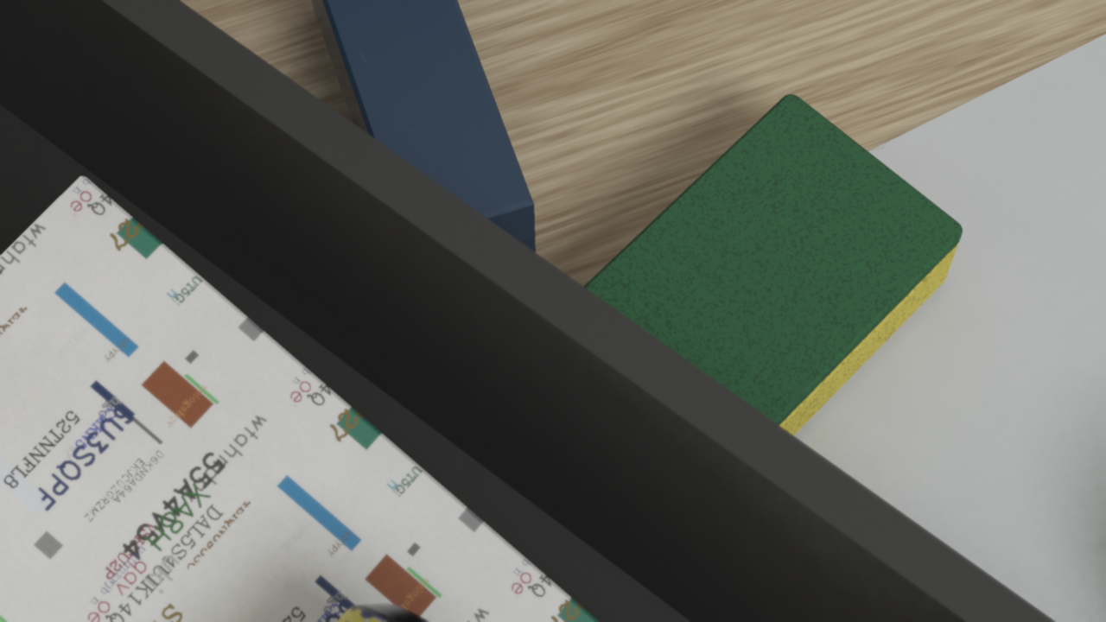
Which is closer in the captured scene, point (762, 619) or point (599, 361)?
point (599, 361)

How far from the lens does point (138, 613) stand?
44.0 cm

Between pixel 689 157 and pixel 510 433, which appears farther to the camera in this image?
pixel 689 157

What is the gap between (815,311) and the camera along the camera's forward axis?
53.6 cm

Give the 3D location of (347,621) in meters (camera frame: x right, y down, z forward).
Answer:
(-0.039, 0.058, 0.405)

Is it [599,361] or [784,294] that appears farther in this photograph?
[784,294]

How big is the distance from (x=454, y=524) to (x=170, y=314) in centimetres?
7.5

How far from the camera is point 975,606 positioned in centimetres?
40.9

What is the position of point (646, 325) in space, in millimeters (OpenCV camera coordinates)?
(23, 4, 534)

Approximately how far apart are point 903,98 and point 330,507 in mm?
226

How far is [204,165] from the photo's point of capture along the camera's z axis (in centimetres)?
51.0

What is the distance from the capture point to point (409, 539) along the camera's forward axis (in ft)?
1.494

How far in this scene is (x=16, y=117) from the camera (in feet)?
1.939

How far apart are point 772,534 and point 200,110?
158 millimetres

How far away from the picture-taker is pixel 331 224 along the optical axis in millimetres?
480

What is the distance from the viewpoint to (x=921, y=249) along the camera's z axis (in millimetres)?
543

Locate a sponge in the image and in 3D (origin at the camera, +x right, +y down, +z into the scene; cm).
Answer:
(784, 263), at (5.8, -1.2, 54.1)

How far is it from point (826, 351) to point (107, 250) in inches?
7.05
